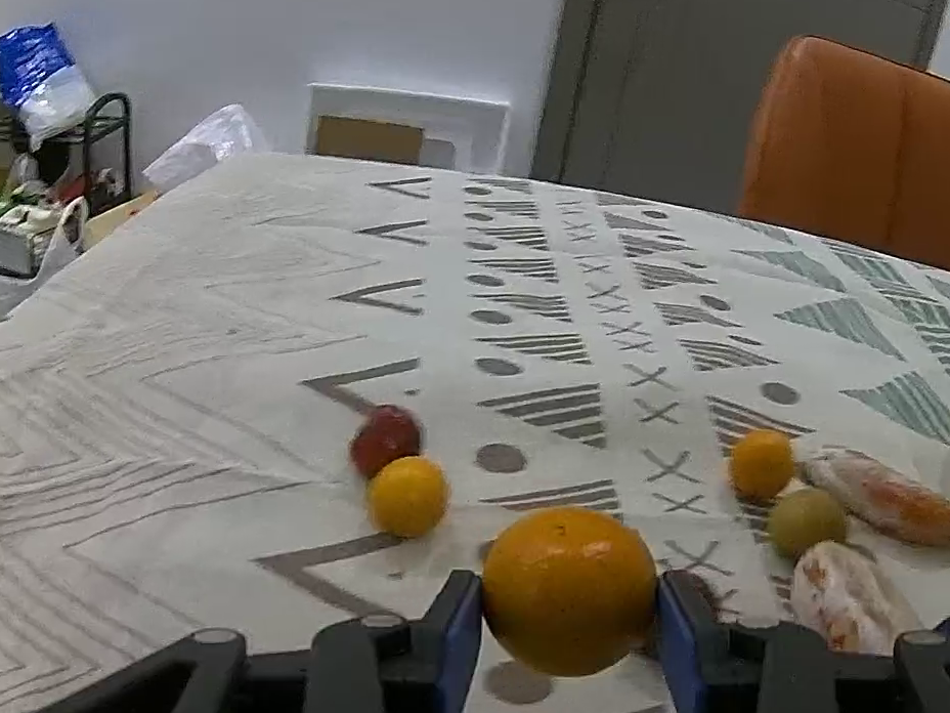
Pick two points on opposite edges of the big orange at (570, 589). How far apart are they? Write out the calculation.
Actual size ≈ 3.4 cm
Opposite edges: (570, 506), (570, 677)
Size in pixels = 677 − 506 = 171 px
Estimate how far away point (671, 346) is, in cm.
33.9
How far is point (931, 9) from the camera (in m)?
1.503
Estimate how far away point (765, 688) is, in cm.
8.4
